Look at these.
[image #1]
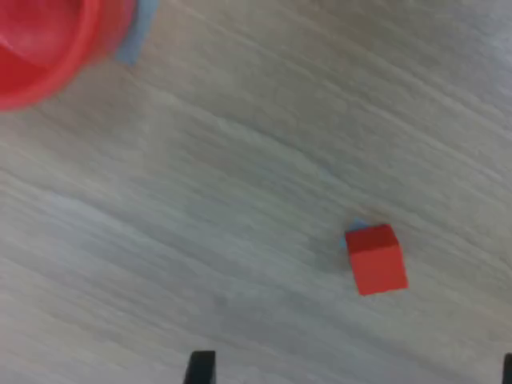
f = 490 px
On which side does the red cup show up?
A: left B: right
A

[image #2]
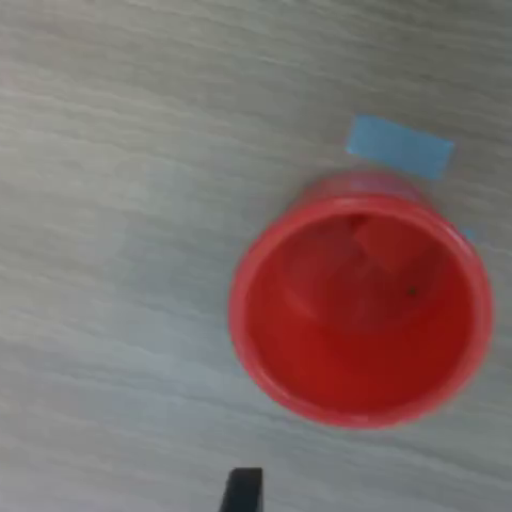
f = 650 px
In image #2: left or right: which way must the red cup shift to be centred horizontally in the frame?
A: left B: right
A

